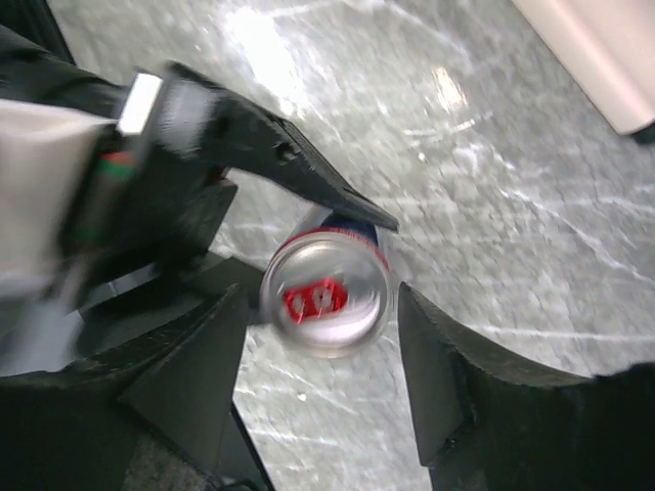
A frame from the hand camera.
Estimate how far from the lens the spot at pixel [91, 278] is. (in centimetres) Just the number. 13.1
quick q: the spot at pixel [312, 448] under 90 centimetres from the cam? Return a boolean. True
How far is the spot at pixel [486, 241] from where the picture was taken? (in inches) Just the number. 12.4
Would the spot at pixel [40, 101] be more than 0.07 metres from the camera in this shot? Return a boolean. True
